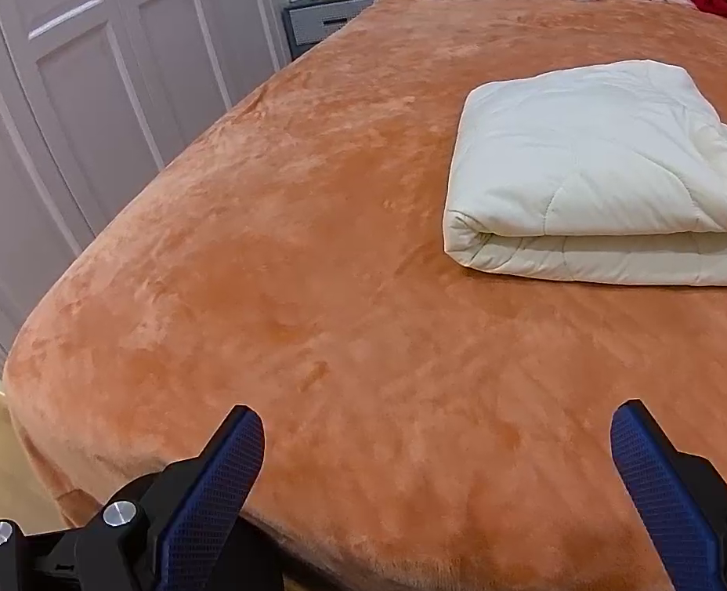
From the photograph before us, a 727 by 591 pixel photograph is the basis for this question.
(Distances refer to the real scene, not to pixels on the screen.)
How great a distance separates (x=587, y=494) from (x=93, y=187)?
131.4 cm

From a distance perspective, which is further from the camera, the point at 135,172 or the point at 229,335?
the point at 135,172

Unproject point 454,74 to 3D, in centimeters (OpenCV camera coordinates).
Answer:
(14.0, -36.0, 72.2)

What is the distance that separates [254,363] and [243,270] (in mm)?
115

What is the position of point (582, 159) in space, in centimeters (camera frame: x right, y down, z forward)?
(15.1, -9.6, 30.5)

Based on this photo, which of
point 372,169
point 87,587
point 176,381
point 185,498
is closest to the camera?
point 87,587

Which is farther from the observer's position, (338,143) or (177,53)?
(177,53)

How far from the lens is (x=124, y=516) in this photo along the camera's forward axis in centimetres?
7.5

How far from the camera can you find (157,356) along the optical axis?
0.371m

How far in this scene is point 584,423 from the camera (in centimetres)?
26.0

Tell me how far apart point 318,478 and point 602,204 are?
0.254 metres

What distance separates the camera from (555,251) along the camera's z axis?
0.334 meters

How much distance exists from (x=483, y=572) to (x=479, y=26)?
41.95 inches

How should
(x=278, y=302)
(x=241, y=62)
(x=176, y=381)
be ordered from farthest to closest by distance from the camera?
(x=241, y=62), (x=278, y=302), (x=176, y=381)

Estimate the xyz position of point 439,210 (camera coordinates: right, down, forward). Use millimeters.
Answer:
(70, -80, 448)

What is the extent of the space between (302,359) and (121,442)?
155mm

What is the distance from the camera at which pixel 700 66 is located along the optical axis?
0.634m

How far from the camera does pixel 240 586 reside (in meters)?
0.247

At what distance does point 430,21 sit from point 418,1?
323mm

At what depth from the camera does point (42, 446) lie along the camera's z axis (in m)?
0.397

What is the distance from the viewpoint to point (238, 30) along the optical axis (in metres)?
1.603

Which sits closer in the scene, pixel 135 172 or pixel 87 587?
pixel 87 587

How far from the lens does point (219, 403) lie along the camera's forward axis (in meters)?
0.327
